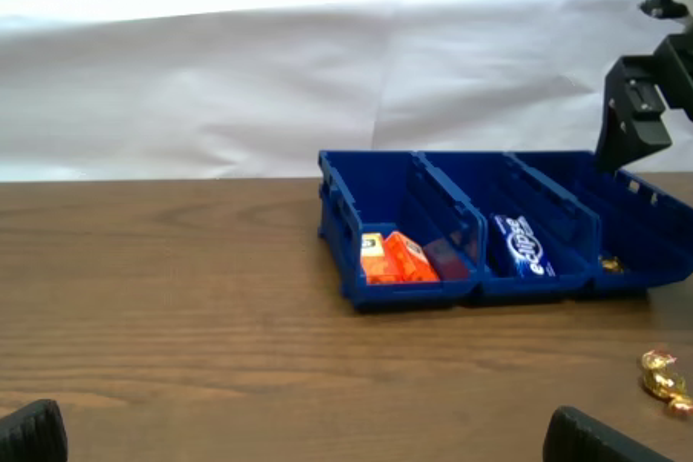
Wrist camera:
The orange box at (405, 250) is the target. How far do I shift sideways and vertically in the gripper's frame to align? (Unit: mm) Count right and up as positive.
(74, -113)

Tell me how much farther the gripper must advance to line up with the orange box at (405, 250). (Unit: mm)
310

